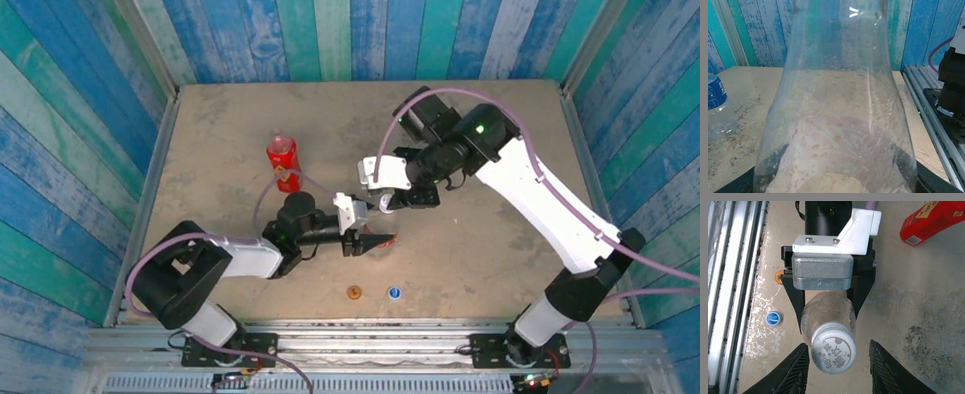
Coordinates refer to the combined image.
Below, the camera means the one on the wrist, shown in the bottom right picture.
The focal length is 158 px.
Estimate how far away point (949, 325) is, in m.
0.410
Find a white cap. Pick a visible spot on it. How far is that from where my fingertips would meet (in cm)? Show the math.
Where the fingertips would meet: pixel (838, 350), depth ≈ 9.6 cm
White cap: pixel (834, 353), depth ≈ 9.8 cm
Ahead = object depth - fingertip depth = 9.8 - 9.6 = 0.2 cm
Right of the fingertips ≈ -0.3 cm
Down from the fingertips ≈ 0.3 cm
Total distance = √(ahead² + right² + down²) = √(0.2² + (-0.3)² + 0.3²) = 0.5 cm
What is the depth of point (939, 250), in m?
0.408
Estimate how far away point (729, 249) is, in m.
0.334
